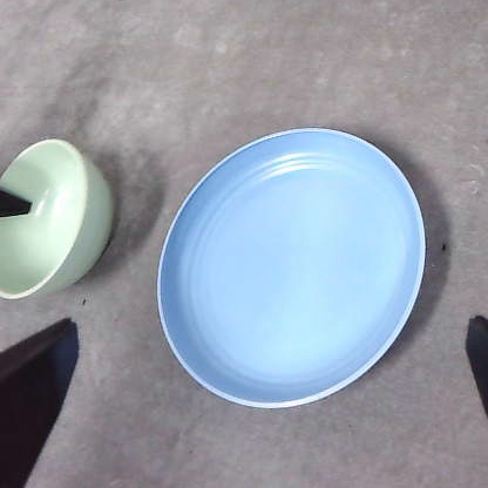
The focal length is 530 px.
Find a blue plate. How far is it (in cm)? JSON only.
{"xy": [292, 268], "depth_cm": 37.7}
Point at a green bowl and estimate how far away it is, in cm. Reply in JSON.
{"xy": [46, 222], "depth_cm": 50.1}
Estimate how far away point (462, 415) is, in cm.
29.9
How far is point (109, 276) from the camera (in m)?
0.453
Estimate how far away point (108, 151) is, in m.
0.522
